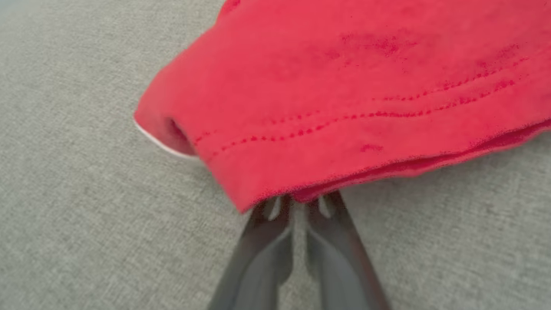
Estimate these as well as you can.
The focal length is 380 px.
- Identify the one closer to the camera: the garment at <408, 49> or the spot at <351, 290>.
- It looks like the spot at <351, 290> is nearer.
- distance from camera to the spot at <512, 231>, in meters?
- I'd say 0.097 m.
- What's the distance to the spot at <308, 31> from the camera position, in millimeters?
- Somewhere near 105 mm.
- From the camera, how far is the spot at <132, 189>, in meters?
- Somewhere near 0.153 m.
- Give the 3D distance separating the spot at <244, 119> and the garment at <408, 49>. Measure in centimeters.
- approx 5.1 cm
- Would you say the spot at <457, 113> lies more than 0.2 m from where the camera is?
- no
